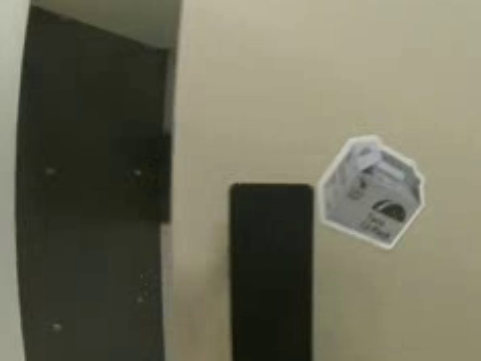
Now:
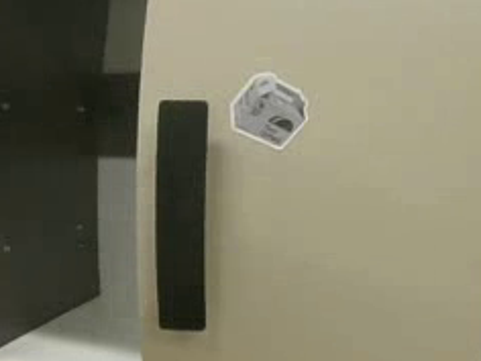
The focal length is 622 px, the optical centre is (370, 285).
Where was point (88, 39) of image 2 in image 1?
[148, 97]
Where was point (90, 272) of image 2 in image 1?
[153, 350]
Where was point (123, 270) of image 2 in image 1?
[191, 344]
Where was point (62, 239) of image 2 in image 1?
[119, 315]
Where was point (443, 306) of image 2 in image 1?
out of view
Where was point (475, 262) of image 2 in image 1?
out of view
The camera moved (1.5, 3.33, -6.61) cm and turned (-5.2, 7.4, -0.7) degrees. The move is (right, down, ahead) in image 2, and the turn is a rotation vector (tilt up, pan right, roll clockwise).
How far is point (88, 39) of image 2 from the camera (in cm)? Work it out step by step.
Match in image 1: (148, 97)
Lens distortion: too large to triangulate
Depth ≈ 61.4 cm
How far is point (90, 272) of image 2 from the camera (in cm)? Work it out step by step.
Match in image 1: (153, 350)
Lens distortion: too large to triangulate
Depth ≈ 71.1 cm
